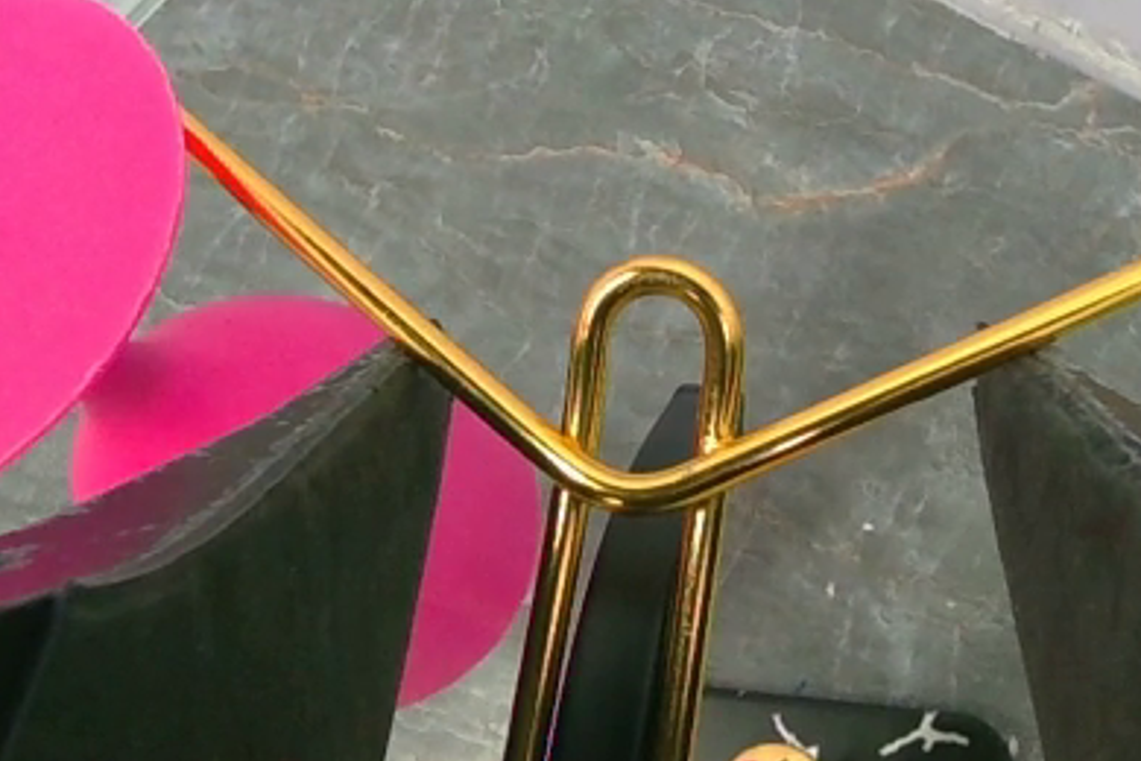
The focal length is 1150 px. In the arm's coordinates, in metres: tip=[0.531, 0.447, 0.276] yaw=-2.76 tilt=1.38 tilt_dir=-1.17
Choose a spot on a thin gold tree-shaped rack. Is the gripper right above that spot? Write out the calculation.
Thin gold tree-shaped rack: pixel (563, 452)
Going straight down, the gripper lands at: (795, 641)
Gap right in the picture ≈ -0.014 m
Gap up in the picture ≈ -0.018 m, after correcting for the viewing angle (in raw pixels, the point is above the landing spot)
Picture right, in the arm's axes = (cos(yaw), sin(yaw)) = (cos(-2.76), sin(-2.76)) = (-0.928, -0.372)
Picture up, in the arm's axes = (-sin(yaw), cos(yaw)) = (0.372, -0.928)
Move = gap right × picture right + gap up × picture up = -0.014 × (-0.928, -0.372) + (-0.018) × (0.372, -0.928) = (0.006, 0.022) m
Goal = tip + move = (0.531, 0.447) + (0.006, 0.022) = (0.537, 0.469) m
Distance to move = √(0.006² + 0.022²) = 0.023 m
Lined up (within 0.02 m)? 0.023 ≥ 0.02, so no
